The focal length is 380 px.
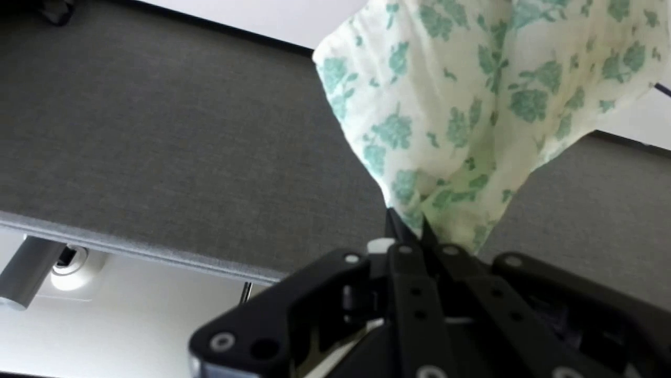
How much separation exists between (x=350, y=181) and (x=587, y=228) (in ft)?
1.273

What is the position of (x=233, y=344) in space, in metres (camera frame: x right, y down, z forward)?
(-0.023, 0.034, 0.085)

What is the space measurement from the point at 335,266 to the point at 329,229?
1.252ft

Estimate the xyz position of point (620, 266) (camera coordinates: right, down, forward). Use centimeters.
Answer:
(42.7, 11.5, 58.0)

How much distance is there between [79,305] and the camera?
68.0 centimetres

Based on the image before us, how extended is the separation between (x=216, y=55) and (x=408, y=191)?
0.572m

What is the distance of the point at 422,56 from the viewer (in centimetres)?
14.6

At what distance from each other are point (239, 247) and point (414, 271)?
1.207 ft

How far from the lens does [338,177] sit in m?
0.546

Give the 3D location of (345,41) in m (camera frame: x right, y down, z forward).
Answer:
(0.003, -0.061, 0.157)

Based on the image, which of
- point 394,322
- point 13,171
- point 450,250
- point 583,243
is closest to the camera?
point 394,322

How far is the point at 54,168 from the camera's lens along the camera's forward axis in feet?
1.487

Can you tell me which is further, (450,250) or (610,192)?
(610,192)

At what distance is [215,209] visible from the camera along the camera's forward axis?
0.473 m

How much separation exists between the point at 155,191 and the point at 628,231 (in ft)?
2.343

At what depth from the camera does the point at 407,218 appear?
0.492 ft

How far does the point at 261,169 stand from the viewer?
20.61 inches

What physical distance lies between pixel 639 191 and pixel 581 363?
786 millimetres

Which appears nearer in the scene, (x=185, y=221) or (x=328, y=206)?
(x=185, y=221)

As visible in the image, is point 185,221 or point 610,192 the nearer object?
point 185,221

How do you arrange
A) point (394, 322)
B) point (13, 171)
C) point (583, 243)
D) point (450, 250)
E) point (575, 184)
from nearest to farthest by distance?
1. point (394, 322)
2. point (450, 250)
3. point (13, 171)
4. point (583, 243)
5. point (575, 184)

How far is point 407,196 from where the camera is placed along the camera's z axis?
0.151 metres

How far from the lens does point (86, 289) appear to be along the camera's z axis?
2.280ft
